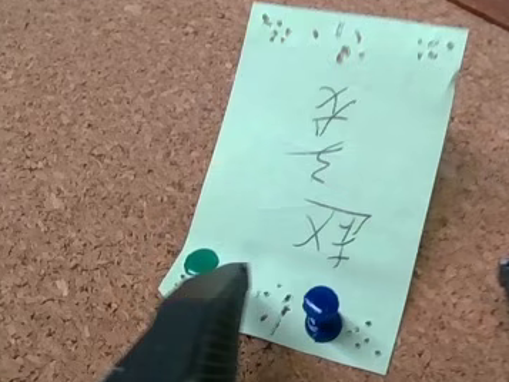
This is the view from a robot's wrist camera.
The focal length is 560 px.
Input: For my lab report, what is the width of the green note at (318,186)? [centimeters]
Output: 5.0
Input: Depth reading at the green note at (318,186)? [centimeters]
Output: 12.4
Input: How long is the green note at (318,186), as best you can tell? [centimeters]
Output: 7.1
